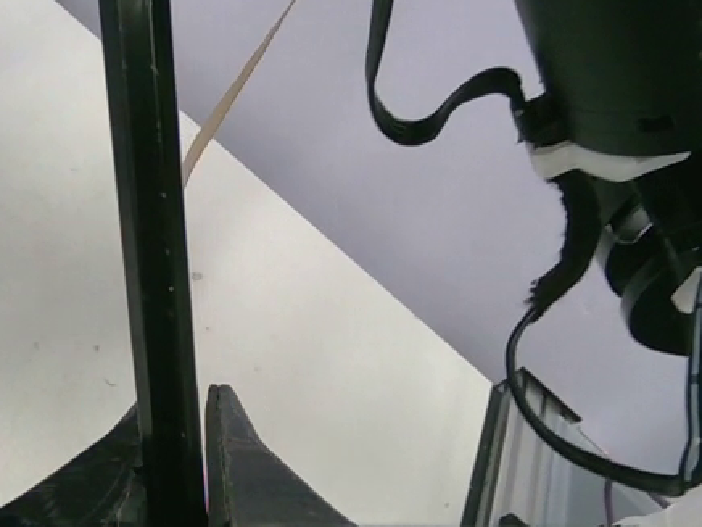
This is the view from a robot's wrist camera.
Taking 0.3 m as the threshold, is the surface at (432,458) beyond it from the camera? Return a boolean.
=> True
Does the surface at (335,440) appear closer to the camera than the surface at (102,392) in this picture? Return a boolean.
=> False
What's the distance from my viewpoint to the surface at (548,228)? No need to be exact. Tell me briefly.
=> 0.75 m, roughly.
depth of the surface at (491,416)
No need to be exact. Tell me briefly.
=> The depth is 0.76 m.
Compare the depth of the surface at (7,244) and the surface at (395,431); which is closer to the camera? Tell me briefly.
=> The surface at (7,244).
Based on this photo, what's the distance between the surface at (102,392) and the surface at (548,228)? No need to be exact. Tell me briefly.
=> Roughly 0.48 m.
